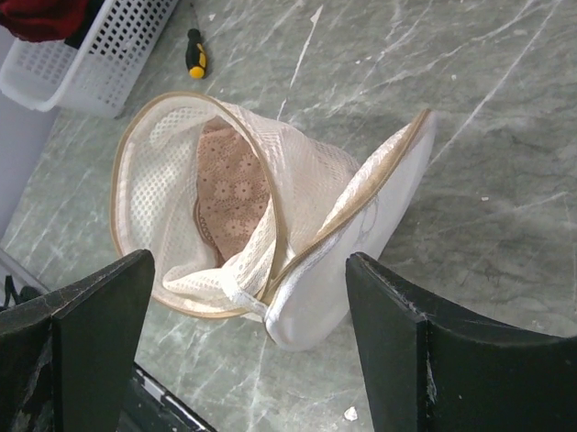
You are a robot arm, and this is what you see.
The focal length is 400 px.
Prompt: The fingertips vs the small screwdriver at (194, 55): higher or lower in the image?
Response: In the image, the fingertips appear lower than the small screwdriver at (194, 55).

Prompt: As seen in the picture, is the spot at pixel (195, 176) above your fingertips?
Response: Yes.

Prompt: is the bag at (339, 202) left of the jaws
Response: no

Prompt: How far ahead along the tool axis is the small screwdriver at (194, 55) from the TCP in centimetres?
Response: 38.7 centimetres ahead.

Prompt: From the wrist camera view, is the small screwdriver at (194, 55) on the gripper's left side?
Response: yes

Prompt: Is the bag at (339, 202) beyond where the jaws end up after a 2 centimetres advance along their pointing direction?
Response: yes

